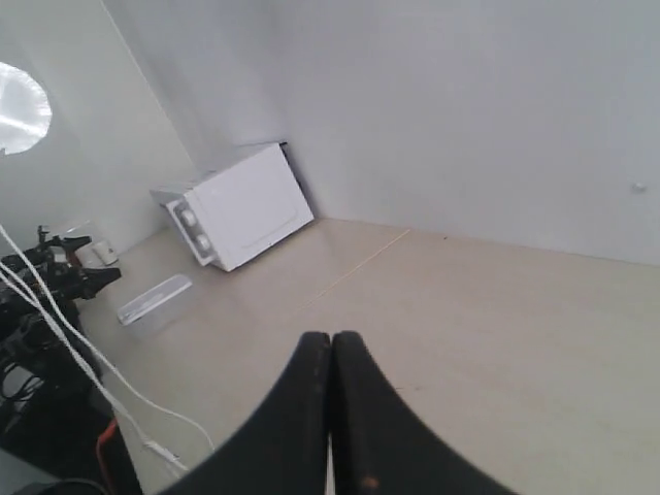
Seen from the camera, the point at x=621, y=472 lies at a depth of 47.6 cm.
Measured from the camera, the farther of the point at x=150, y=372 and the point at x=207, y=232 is the point at x=207, y=232.
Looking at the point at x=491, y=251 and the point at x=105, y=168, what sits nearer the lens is the point at x=491, y=251.
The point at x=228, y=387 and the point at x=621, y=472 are 59.9 cm apart.
